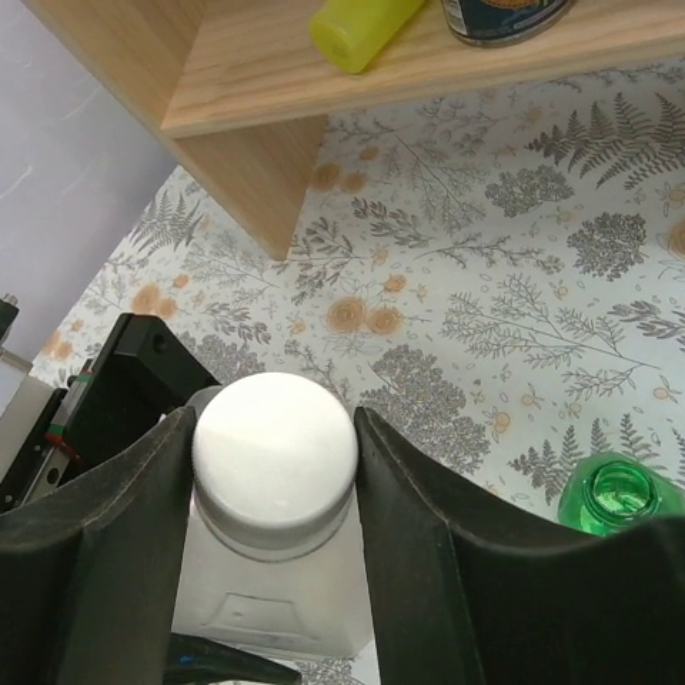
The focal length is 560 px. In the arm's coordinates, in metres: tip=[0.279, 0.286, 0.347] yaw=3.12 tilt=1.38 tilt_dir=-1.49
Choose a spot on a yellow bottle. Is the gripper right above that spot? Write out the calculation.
Yellow bottle: pixel (351, 29)
Where the gripper would land: (275, 420)
Error right in the picture ≈ 0.007 m
Error up in the picture ≈ 0.269 m
Picture right, in the arm's axes = (cos(yaw), sin(yaw)) = (cos(3.12), sin(3.12)) = (-1.000, 0.022)
Picture up, in the arm's axes = (-sin(yaw), cos(yaw)) = (-0.022, -1.000)
Move = error right * picture right + error up * picture up = 0.007 * (-1.000, 0.022) + 0.269 * (-0.022, -1.000) = (-0.013, -0.269) m
Target = tip + move = (0.279, 0.286) + (-0.013, -0.269) = (0.266, 0.017) m
Distance to move = sqrt((-0.013)^2 + (-0.269)^2) = 0.269 m
Lined up (within 0.02 m)? 0.269 >= 0.02, so no
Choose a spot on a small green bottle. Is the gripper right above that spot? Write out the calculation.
Small green bottle: pixel (611, 493)
Where the gripper would land: (275, 420)
Error right in the picture ≈ 0.078 m
Error up in the picture ≈ 0.010 m (measured in the arm's xy plane; from this camera angle, the point appears below the landing spot)
Picture right, in the arm's axes = (cos(yaw), sin(yaw)) = (cos(3.12), sin(3.12)) = (-1.000, 0.022)
Picture up, in the arm's axes = (-sin(yaw), cos(yaw)) = (-0.022, -1.000)
Move = error right * picture right + error up * picture up = 0.078 * (-1.000, 0.022) + 0.010 * (-0.022, -1.000) = (-0.078, -0.008) m
Target = tip + move = (0.279, 0.286) + (-0.078, -0.008) = (0.201, 0.278) m
Distance to move = sqrt((-0.078)^2 + (-0.008)^2) = 0.078 m
Lined up (within 0.02 m)? 0.078 >= 0.02, so no
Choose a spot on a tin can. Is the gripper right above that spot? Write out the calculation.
Tin can: pixel (481, 22)
Where the gripper would land: (275, 420)
Error right in the picture ≈ 0.075 m
Error up in the picture ≈ 0.241 m
Picture right, in the arm's axes = (cos(yaw), sin(yaw)) = (cos(3.12), sin(3.12)) = (-1.000, 0.022)
Picture up, in the arm's axes = (-sin(yaw), cos(yaw)) = (-0.022, -1.000)
Move = error right * picture right + error up * picture up = 0.075 * (-1.000, 0.022) + 0.241 * (-0.022, -1.000) = (-0.080, -0.239) m
Target = tip + move = (0.279, 0.286) + (-0.080, -0.239) = (0.199, 0.047) m
Distance to move = sqrt((-0.080)^2 + (-0.239)^2) = 0.252 m
Lined up (within 0.02 m)? 0.252 >= 0.02, so no
